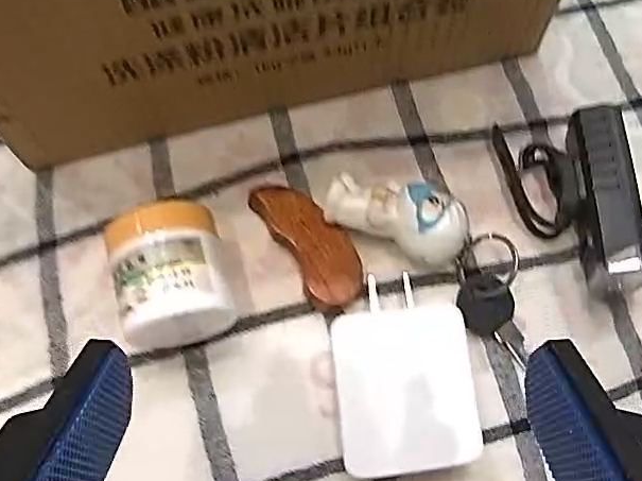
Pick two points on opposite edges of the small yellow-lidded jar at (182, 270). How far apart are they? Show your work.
Actual span ≈ 3.6 cm
Endpoints: (113, 286), (221, 262)
Apparent span = √((221 − 113)² + (286 − 262)²) = 111 px
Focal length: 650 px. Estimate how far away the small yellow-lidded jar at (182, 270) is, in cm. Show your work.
Depth = focal length × actual span / apparent span = 650 × 3.6 / 111 = 21.1 cm
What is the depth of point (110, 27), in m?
0.195
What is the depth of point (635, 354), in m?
0.219
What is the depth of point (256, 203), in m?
0.242
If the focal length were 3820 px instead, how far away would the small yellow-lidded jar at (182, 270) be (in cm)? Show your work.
Depth = focal length × actual span / apparent span = 3820 × 3.6 / 111 = 123.9 cm
